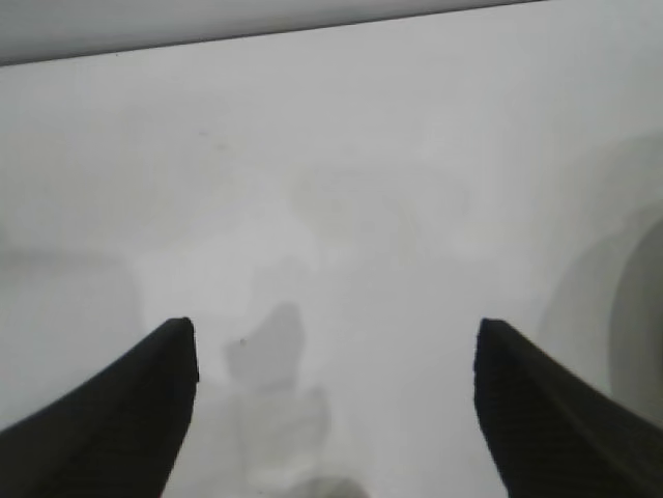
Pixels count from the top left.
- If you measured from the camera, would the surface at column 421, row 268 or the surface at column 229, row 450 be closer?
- The surface at column 229, row 450
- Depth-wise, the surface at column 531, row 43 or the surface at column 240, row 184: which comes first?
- The surface at column 240, row 184
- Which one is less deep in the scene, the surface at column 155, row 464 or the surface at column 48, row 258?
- The surface at column 155, row 464
